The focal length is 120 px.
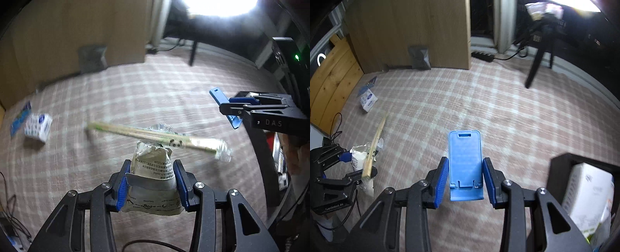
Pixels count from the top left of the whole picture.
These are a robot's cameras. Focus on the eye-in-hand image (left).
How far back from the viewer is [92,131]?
0.19 m

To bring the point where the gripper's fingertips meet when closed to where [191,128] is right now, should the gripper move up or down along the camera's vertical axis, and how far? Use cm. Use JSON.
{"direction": "up", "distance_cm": 4.1}

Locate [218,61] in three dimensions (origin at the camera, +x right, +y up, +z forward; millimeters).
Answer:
(279, 298, 392)

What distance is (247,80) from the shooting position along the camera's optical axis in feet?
1.29

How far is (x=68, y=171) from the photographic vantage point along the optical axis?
0.16 m

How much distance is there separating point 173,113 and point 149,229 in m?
0.22

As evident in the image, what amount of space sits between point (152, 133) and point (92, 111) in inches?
5.81

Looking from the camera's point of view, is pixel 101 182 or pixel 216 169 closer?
pixel 101 182

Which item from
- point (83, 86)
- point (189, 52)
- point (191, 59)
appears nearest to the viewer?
point (83, 86)

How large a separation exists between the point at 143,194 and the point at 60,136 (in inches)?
7.71

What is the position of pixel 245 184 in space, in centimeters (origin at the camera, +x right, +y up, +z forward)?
(20.9, -12.1, 19.0)

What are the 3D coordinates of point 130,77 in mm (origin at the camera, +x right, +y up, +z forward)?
(-54, 128, 260)

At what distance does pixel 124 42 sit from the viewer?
0.743 ft

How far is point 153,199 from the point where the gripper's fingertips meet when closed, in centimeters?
4.9

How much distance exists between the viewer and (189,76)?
297 millimetres

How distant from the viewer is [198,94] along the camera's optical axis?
0.886ft

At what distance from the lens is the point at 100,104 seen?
0.22 metres

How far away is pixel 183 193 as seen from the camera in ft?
0.23

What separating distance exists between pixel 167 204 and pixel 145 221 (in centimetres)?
10.1

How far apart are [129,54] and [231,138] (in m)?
0.32

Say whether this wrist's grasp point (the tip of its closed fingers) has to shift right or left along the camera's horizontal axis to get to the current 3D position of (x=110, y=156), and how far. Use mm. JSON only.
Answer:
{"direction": "left", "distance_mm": 69}

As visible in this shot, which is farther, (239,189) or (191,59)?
(191,59)

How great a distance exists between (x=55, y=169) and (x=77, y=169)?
0.165ft

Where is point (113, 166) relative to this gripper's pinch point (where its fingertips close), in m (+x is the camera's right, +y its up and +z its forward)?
(-0.062, -0.020, 0.045)

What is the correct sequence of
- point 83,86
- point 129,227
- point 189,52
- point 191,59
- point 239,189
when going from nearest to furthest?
point 129,227 → point 239,189 → point 83,86 → point 191,59 → point 189,52

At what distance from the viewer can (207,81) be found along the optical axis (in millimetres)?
304

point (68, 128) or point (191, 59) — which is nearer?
point (68, 128)
